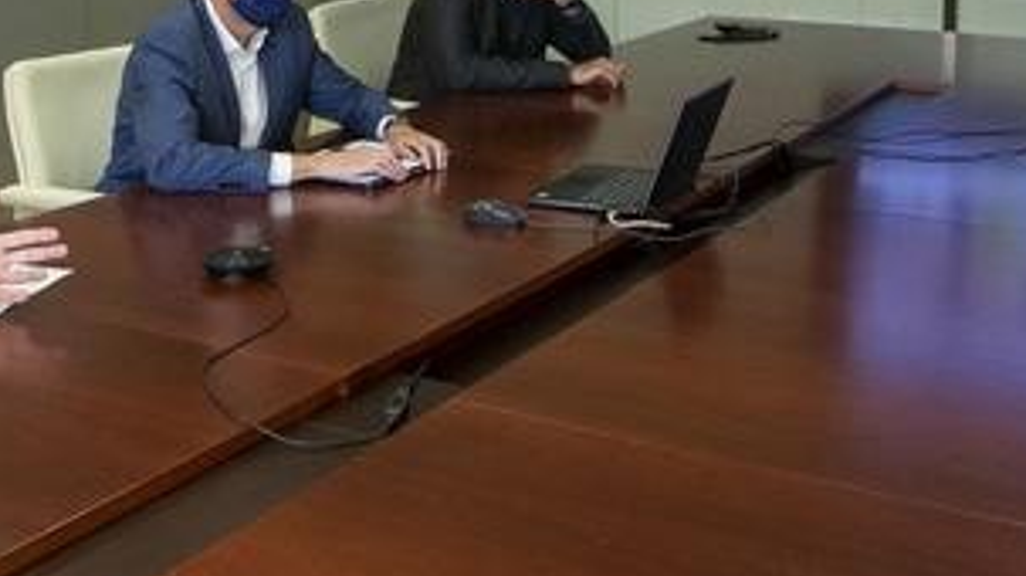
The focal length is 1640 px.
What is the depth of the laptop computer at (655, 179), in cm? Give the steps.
Edge pixels: (529, 205), (734, 81)
True span ≈ 40.5 cm
Span in pixels = sqrt((734 - 529)^2 + (205 - 81)^2) = 240 px
Distance = focal length * true span / span in pixels = 1640 * 40.5 / 240 = 276.8 cm
